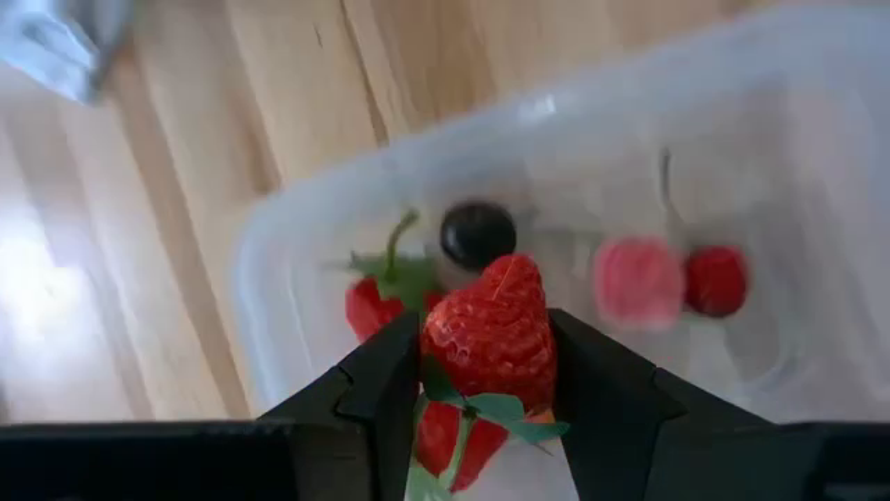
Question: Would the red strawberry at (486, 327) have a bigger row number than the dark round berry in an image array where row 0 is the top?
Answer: Yes.

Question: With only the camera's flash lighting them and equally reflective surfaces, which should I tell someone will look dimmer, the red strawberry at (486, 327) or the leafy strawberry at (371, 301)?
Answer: The leafy strawberry.

